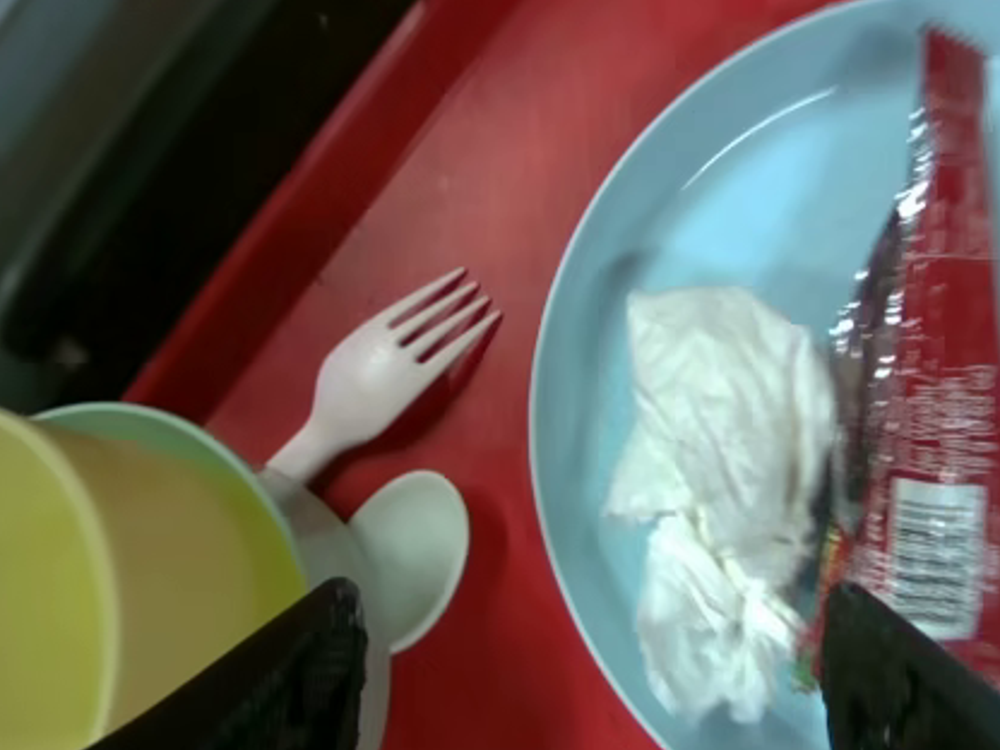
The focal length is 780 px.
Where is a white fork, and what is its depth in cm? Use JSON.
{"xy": [376, 373], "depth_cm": 19.4}
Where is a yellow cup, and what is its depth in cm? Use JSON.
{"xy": [18, 582], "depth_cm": 14.0}
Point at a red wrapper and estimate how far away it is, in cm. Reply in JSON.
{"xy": [931, 539], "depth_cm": 15.1}
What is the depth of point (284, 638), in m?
0.075
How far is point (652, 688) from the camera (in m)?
0.166
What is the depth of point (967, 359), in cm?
15.1
